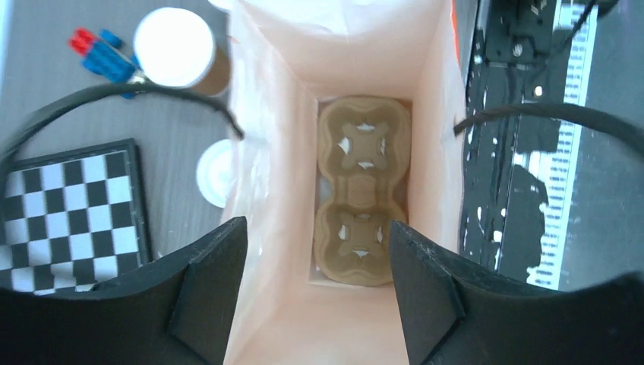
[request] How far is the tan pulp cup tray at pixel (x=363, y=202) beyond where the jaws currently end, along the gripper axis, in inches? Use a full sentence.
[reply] Along the gripper's pointing direction, the tan pulp cup tray at pixel (x=363, y=202) lies ahead of the fingertips by 5.9 in.
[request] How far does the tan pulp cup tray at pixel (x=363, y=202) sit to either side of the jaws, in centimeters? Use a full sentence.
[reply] Lining my fingers up with the tan pulp cup tray at pixel (x=363, y=202) takes a sideways move of 5.1 cm right.
